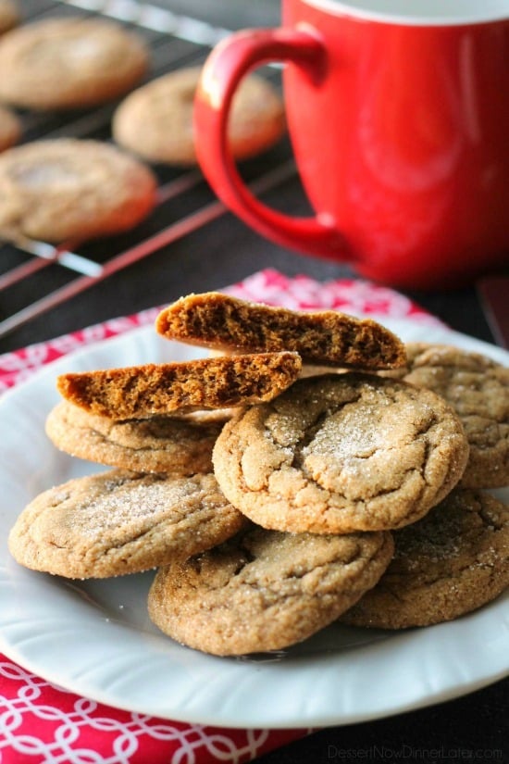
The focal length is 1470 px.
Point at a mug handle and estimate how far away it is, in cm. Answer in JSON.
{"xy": [217, 143], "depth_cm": 52.5}
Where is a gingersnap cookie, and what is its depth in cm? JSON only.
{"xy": [341, 456], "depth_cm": 39.9}
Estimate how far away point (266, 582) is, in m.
0.386
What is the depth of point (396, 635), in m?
0.393
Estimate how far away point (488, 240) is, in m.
0.548
